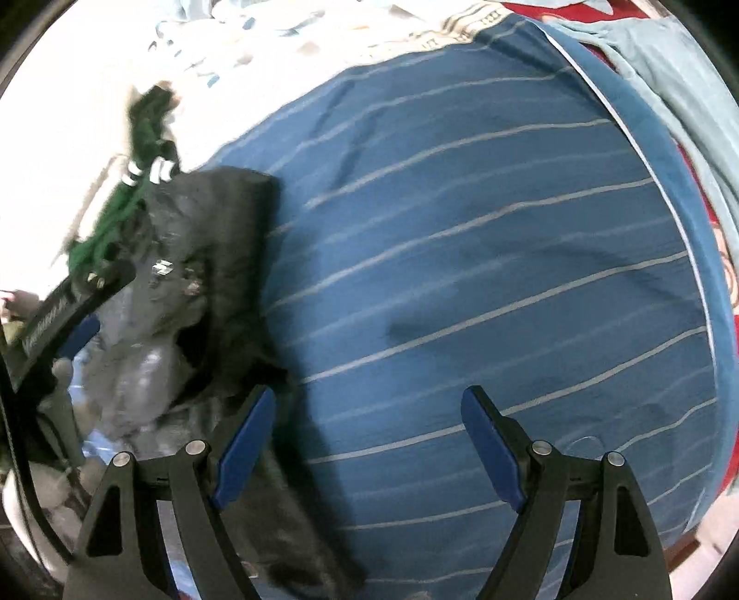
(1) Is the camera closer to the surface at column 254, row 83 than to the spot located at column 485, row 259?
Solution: No.
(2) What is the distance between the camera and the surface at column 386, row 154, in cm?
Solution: About 19.2 centimeters.
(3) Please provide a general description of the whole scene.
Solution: A black gripper with blue pads on its fingers is positioned above a large piece of blue fabric with pale stripes. A crumpled dark grey or black item lies on the left near something dark green, and other light-coloured and red fabrics are visible around the edges.
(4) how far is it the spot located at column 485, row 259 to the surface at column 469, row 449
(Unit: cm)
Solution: About 12.5 centimeters.
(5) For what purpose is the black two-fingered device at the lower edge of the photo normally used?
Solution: Grasping and holding objects.
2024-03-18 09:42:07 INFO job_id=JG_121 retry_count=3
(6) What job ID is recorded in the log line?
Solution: The recorded job ID is JG_121.
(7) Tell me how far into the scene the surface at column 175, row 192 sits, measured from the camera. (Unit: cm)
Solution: About 23.9 centimeters.
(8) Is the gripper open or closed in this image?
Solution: It is open.
